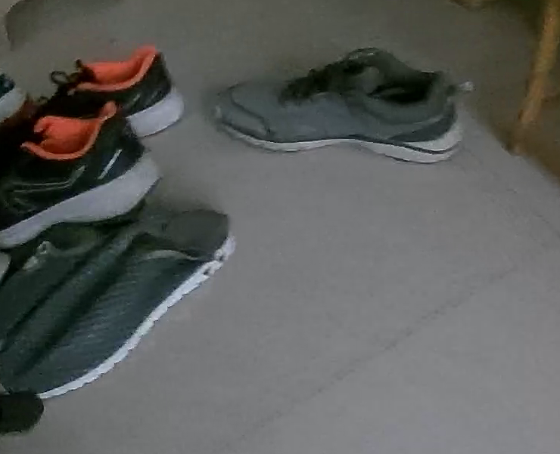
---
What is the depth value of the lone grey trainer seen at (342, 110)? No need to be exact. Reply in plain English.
I'd estimate 64cm.

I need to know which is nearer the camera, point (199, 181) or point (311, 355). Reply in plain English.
Point (311, 355).

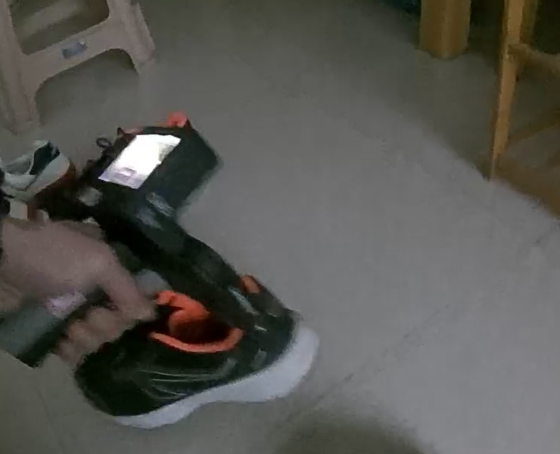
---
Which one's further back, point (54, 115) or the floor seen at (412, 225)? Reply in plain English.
My answer is point (54, 115).

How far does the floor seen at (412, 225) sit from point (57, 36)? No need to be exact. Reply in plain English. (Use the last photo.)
About 105cm.

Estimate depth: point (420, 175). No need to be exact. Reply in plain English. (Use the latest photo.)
Depth: 82cm.

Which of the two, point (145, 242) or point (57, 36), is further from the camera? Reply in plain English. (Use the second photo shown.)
Point (57, 36), it's more distant.

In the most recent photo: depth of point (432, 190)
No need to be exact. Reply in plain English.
79cm from the camera.

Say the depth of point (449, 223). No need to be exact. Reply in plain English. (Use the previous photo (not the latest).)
I'd estimate 60cm.

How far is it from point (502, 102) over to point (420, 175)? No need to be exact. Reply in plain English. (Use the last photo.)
Best guess: 17cm.

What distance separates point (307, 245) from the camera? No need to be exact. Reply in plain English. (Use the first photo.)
It's 59cm away.

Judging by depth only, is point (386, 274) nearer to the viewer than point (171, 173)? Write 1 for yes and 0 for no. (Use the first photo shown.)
1

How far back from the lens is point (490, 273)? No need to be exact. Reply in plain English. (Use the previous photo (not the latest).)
Somewhere near 55cm.

